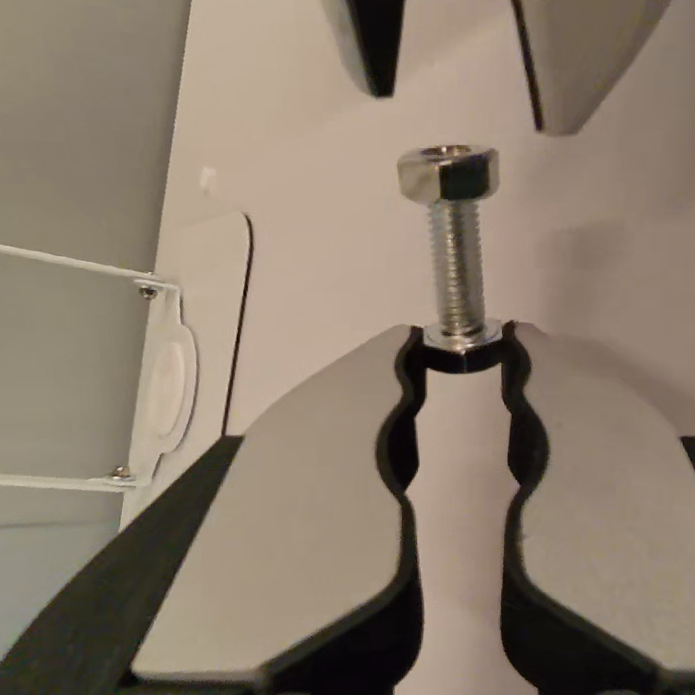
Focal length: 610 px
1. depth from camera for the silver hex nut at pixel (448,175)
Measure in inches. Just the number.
4.1
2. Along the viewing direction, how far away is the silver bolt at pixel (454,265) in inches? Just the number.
4.4
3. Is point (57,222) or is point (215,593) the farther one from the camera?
point (57,222)
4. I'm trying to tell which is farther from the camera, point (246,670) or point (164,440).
point (164,440)
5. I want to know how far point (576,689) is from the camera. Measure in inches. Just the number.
2.5
